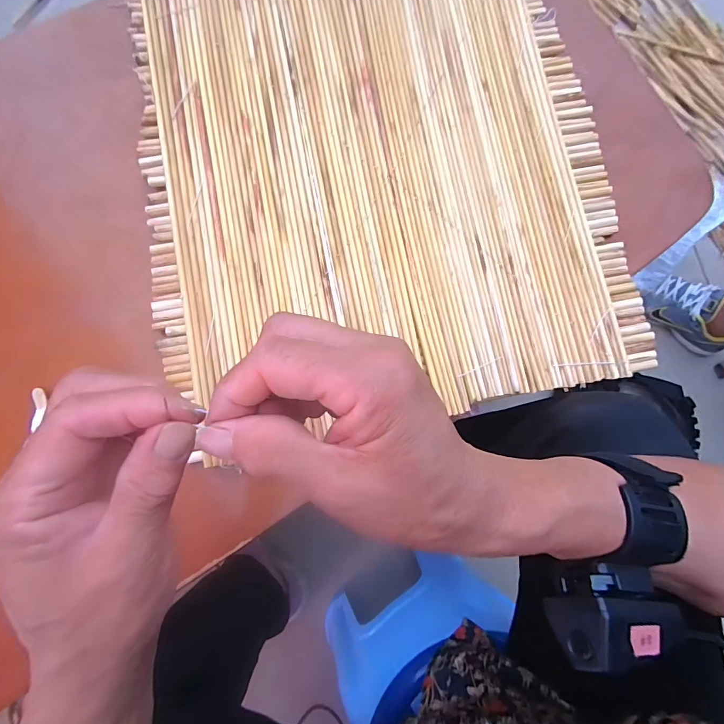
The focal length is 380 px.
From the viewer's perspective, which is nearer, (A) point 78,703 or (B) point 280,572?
(A) point 78,703

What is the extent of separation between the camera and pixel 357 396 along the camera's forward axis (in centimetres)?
13.4

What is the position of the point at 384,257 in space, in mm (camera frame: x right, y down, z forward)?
(22, -106, 384)

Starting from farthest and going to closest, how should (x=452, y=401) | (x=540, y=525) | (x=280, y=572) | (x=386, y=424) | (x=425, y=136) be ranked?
(x=280, y=572) → (x=425, y=136) → (x=452, y=401) → (x=540, y=525) → (x=386, y=424)

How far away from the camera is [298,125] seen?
0.40m

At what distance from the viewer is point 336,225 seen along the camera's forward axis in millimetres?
384

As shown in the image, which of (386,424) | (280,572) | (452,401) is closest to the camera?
(386,424)

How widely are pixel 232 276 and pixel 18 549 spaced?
0.920ft

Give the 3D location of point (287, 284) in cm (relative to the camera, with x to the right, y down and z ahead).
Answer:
(-7.4, -7.7, 37.5)

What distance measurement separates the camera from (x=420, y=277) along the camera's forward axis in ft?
1.26

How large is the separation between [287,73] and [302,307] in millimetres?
259

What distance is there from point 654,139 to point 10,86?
2.326ft

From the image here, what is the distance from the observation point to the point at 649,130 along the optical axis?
1.415 feet

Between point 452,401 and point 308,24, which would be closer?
point 452,401

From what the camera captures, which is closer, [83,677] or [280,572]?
[83,677]

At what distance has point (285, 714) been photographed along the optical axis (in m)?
0.60

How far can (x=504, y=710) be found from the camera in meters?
0.33

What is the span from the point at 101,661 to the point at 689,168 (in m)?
0.65

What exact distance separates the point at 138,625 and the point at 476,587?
544 millimetres

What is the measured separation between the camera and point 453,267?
0.39m

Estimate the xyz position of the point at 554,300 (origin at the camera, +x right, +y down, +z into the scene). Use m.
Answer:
(0.193, -0.062, 0.388)

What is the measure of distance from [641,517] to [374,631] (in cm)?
50.3

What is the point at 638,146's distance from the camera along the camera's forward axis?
43.1 cm
